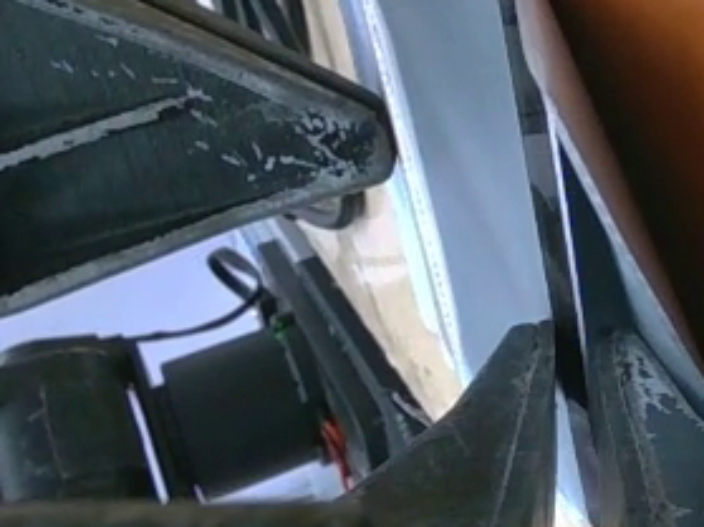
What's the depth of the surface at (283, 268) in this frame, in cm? 52 cm
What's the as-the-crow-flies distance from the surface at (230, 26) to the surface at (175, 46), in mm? 13 mm
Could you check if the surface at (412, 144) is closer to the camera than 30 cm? yes
